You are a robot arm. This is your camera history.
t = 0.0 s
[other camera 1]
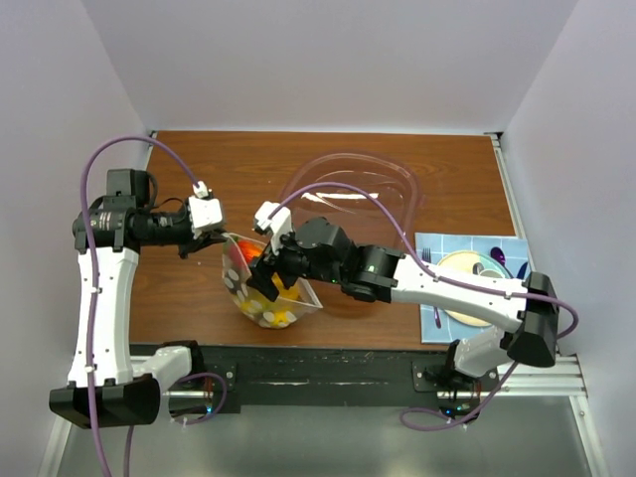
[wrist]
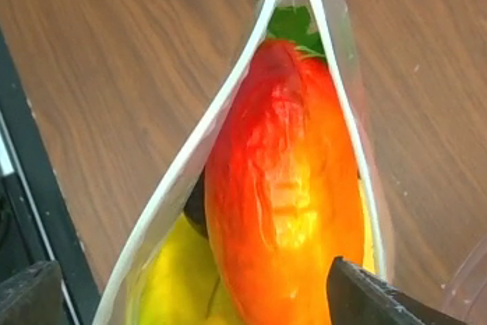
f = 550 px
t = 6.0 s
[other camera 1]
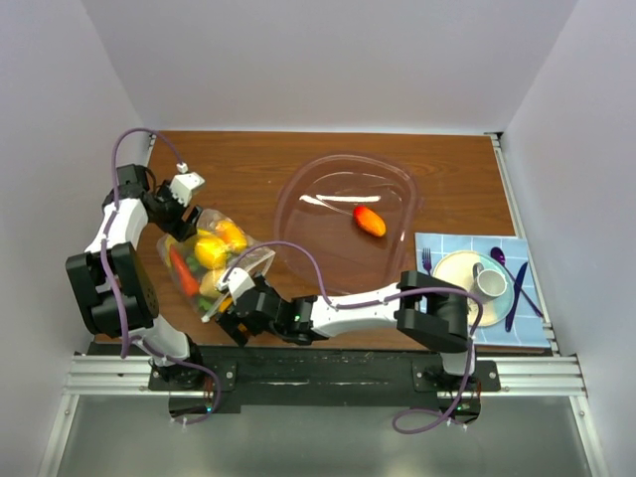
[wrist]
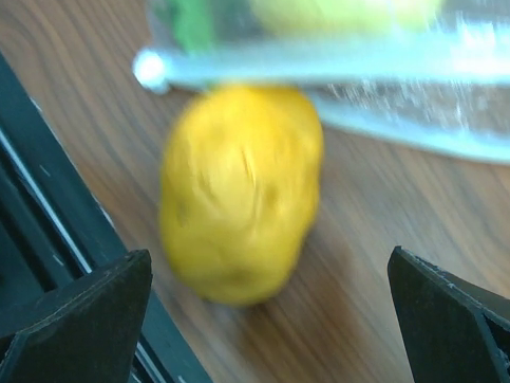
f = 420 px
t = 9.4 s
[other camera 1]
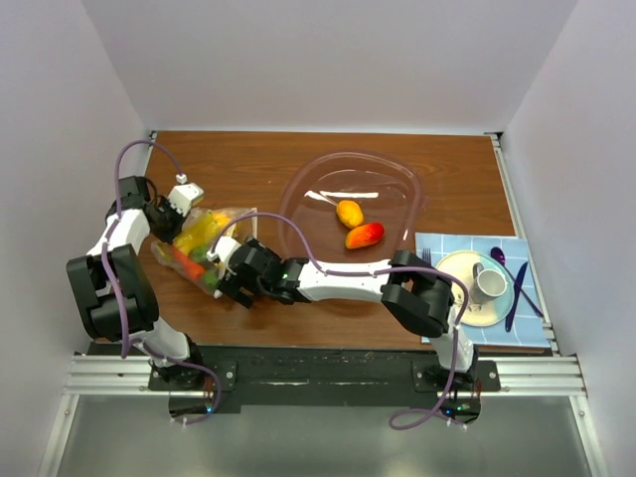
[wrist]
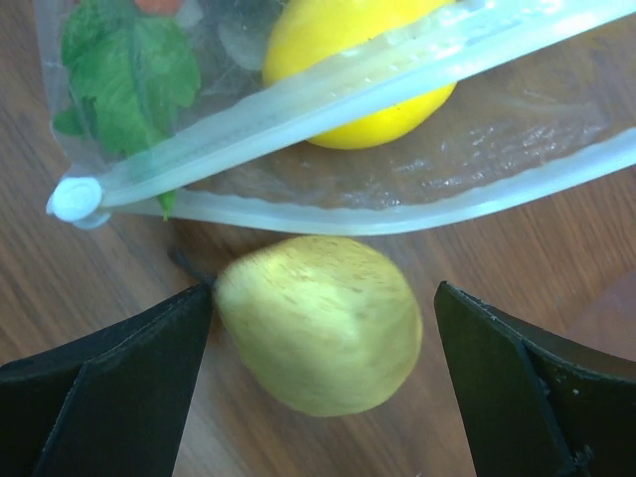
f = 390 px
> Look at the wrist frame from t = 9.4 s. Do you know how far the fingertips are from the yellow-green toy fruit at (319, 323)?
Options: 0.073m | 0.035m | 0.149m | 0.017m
0.017m
